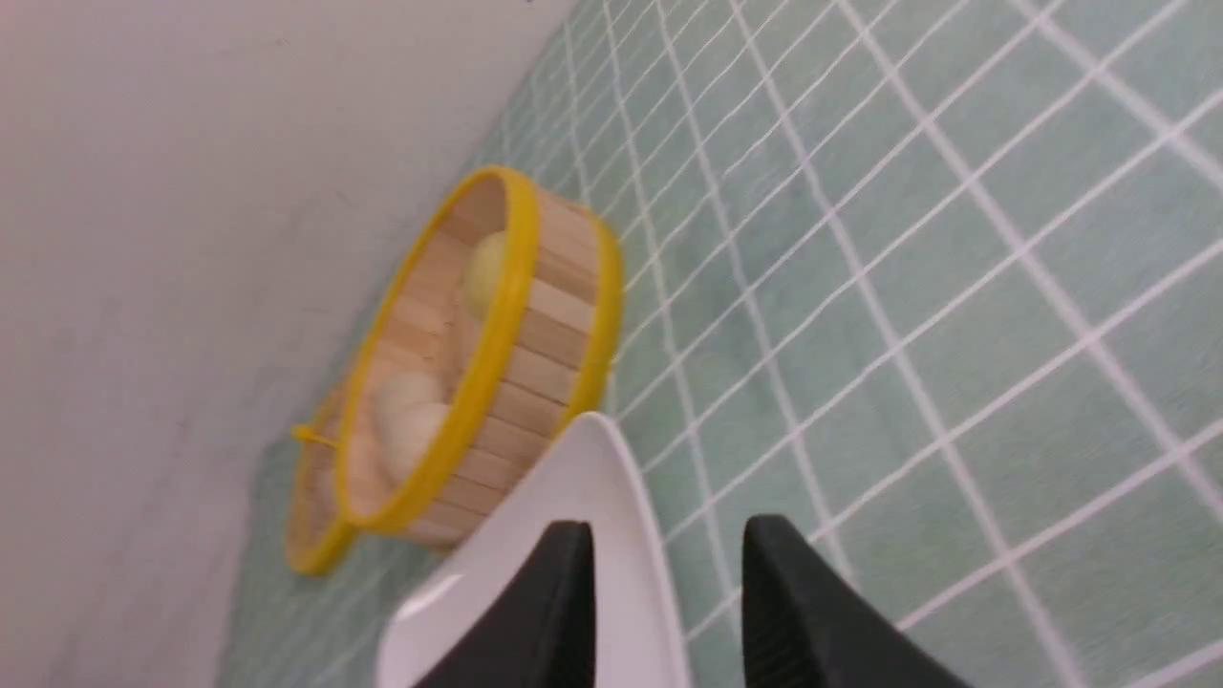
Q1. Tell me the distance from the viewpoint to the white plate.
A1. Somewhere near 38.4 cm.

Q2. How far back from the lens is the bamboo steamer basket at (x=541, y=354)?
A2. About 41.7 cm.

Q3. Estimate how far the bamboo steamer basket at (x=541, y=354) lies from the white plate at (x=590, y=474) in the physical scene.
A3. Best guess: 6.8 cm.

